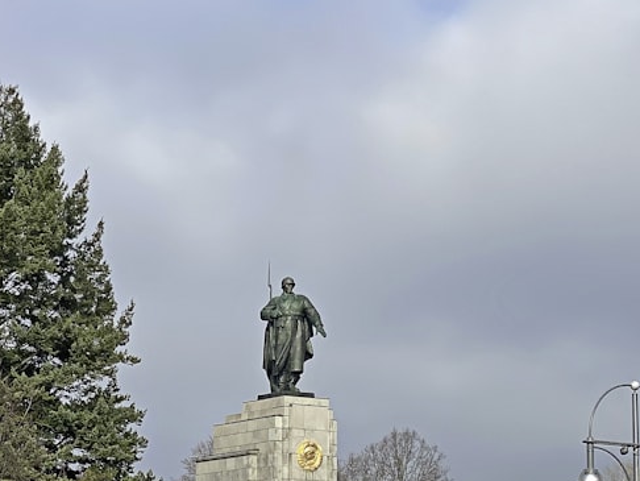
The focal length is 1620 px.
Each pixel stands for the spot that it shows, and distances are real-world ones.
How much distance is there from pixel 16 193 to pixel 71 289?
11.4 feet

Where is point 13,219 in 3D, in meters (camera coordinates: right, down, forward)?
(-9.21, -0.62, 49.36)

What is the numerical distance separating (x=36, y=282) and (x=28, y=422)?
567cm

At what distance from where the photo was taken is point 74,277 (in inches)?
1994

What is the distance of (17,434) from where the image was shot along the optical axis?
142ft

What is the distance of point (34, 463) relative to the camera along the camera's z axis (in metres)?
44.1

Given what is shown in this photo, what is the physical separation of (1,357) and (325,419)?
10.3 metres

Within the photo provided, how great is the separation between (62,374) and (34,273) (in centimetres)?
359

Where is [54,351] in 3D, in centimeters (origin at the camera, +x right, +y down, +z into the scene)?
(-803, 336, 4943)

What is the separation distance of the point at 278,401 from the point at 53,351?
7.21m

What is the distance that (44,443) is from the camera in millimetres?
47087

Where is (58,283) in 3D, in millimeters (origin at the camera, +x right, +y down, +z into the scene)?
(-8080, 1354, 50559)

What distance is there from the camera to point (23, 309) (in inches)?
1943

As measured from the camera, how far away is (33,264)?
48975mm

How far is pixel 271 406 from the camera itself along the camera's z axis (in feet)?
168

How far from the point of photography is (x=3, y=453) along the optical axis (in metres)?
42.2

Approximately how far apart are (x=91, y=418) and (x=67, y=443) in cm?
101

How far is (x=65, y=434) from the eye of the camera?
48.2 meters
